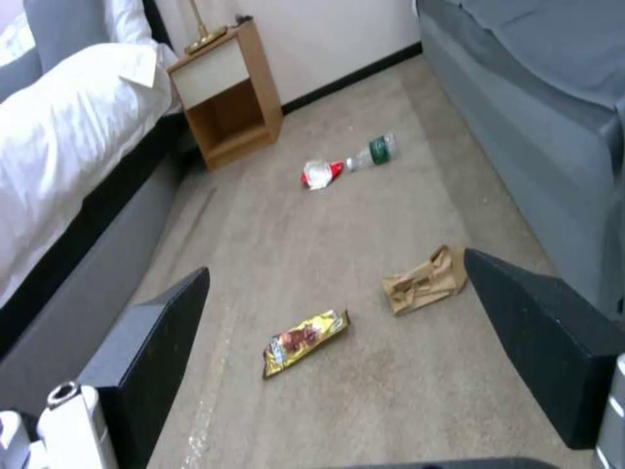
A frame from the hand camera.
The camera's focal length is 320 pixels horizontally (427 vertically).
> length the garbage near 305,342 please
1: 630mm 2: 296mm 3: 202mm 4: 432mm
3
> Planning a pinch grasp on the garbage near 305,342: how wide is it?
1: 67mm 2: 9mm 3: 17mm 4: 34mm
1
